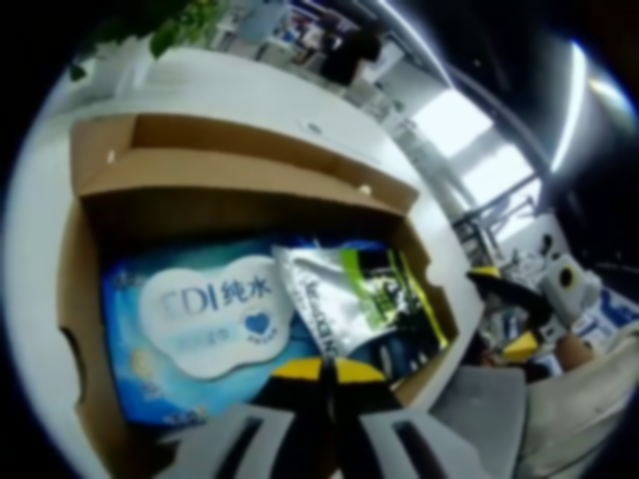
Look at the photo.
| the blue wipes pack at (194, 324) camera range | 99 mm |
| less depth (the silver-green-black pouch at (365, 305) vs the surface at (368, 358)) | the surface at (368, 358) |
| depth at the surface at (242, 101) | 314 mm |
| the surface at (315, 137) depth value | 401 mm |
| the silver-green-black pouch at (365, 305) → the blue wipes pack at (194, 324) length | 117 mm |
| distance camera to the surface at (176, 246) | 112 mm |
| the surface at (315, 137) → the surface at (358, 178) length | 203 mm |
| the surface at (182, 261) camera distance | 113 mm |
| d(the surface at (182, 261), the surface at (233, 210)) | 49 mm |
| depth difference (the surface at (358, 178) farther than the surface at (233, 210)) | 169 mm |
